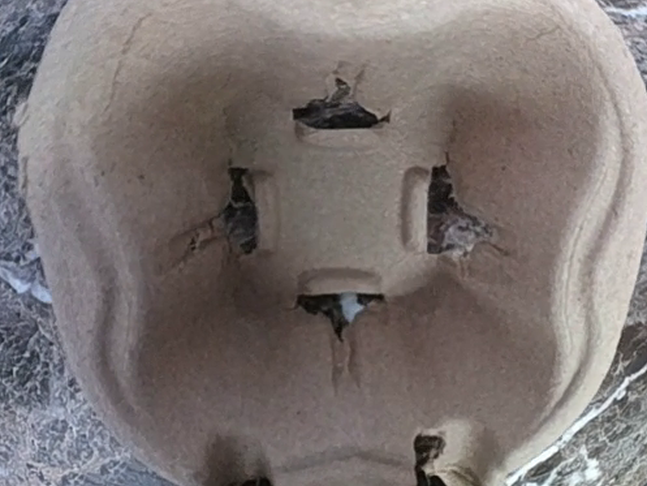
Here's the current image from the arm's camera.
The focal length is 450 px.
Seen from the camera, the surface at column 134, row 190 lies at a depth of 7 centimetres.
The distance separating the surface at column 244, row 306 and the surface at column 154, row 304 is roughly 3 centimetres.
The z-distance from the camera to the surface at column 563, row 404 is 7 centimetres.
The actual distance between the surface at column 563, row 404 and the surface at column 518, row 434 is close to 1 centimetre.
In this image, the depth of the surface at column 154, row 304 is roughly 7 centimetres.
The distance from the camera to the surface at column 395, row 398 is 9 centimetres.
